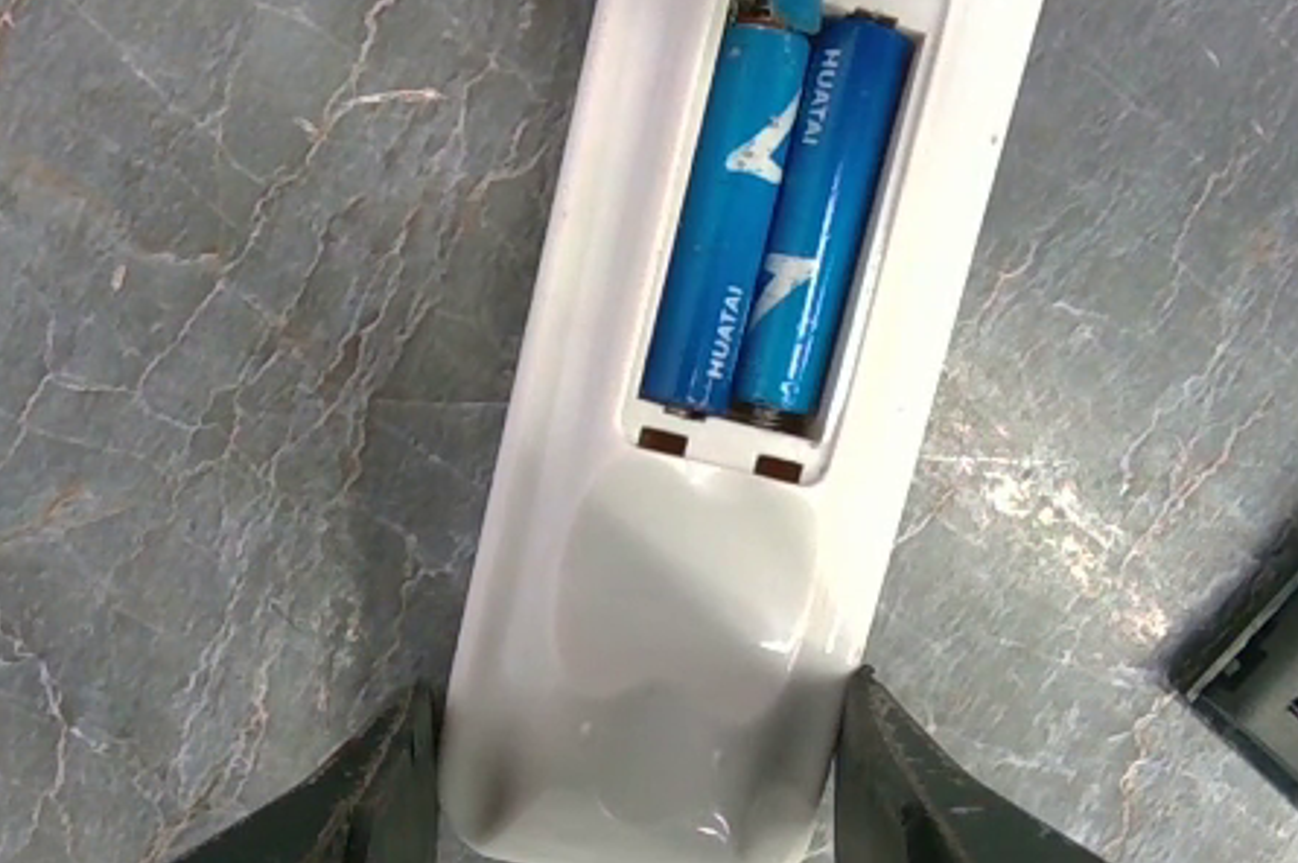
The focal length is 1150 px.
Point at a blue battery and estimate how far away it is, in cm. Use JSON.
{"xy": [751, 112], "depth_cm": 12.3}
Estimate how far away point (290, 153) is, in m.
0.14
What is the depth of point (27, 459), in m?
0.14
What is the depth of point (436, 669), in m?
0.15
